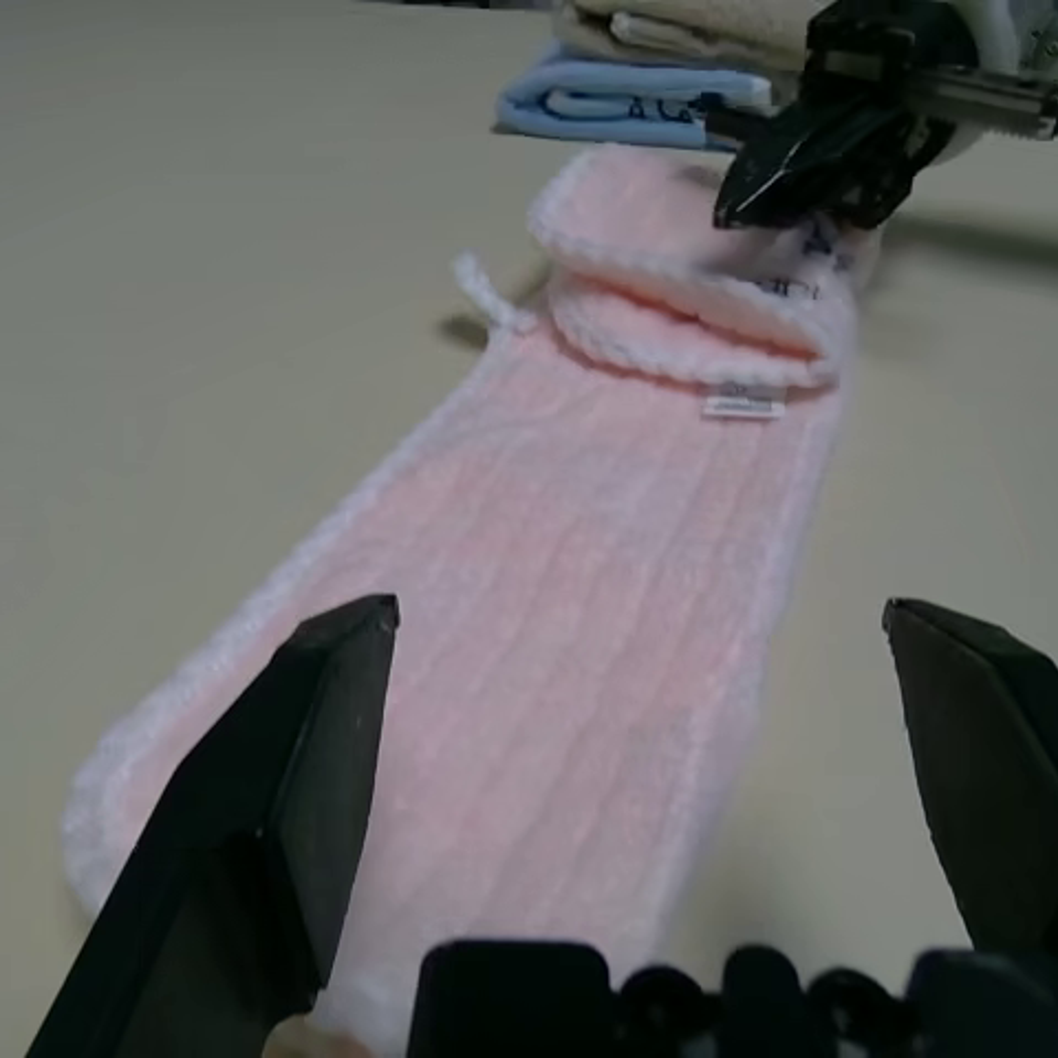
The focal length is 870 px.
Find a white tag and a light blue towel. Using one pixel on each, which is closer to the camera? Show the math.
White tag: pixel (728, 402), depth ≈ 29.0 cm
Light blue towel: pixel (591, 100), depth ≈ 51.1 cm
Comparison: 29.0 < 51.1
Closer: white tag
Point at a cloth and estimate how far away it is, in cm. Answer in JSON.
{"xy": [583, 538], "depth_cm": 23.6}
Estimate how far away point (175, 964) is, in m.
0.067
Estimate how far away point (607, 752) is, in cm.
18.8
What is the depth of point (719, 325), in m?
0.301
